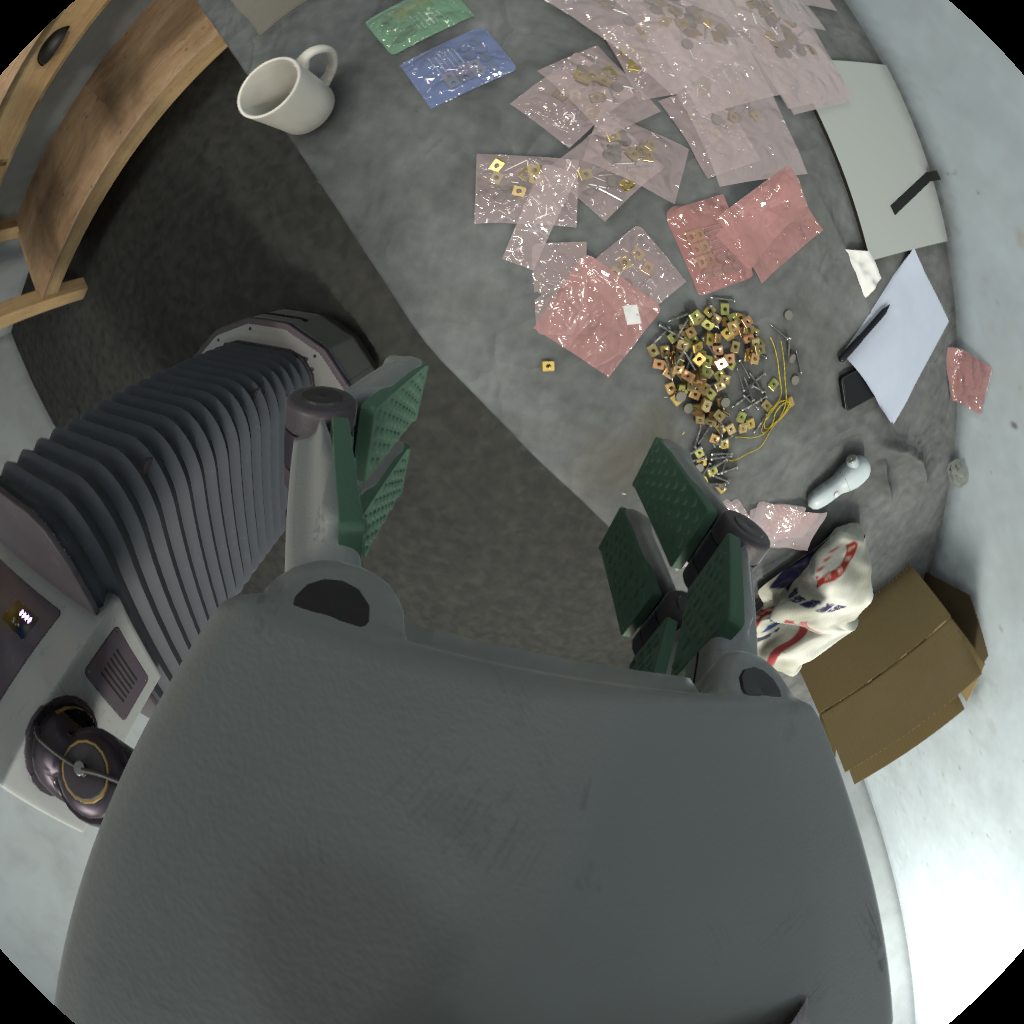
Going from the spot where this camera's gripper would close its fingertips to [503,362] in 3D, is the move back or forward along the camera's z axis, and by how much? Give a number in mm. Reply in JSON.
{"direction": "forward", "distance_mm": 331}

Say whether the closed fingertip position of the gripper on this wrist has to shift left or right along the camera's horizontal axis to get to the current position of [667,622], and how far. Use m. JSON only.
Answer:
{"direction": "right", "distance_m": 0.038}

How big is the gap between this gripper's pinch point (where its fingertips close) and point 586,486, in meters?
0.431

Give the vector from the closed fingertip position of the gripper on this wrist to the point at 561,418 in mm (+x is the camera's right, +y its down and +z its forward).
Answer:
(58, -107, 367)

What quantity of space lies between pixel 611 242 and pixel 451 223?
17.9cm

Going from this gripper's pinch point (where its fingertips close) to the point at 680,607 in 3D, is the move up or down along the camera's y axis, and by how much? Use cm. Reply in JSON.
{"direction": "down", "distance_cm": 3.7}

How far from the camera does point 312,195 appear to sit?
774 millimetres

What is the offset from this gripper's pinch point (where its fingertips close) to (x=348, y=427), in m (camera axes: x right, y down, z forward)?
(-0.035, -0.006, -0.057)

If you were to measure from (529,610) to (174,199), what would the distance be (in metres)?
2.020

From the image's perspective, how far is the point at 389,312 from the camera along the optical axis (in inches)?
38.42

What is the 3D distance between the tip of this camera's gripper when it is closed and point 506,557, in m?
1.304

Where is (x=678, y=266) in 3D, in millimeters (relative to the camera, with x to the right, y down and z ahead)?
(192, -283, 381)

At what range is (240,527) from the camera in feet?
2.180

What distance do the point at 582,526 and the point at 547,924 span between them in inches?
52.73

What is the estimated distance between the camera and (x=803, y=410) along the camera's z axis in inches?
18.18

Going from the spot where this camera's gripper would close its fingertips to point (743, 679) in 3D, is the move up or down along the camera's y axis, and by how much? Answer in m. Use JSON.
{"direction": "down", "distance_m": 0.033}

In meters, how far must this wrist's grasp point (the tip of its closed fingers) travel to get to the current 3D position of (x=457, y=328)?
0.376

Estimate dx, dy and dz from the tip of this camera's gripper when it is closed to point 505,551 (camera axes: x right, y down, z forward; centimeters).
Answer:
(-2.6, 14.7, 127.8)

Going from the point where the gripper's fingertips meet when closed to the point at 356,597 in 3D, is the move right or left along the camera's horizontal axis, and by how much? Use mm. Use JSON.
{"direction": "left", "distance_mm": 20}

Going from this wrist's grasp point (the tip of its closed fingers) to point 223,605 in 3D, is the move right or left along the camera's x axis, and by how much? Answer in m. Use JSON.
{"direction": "left", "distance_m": 0.032}
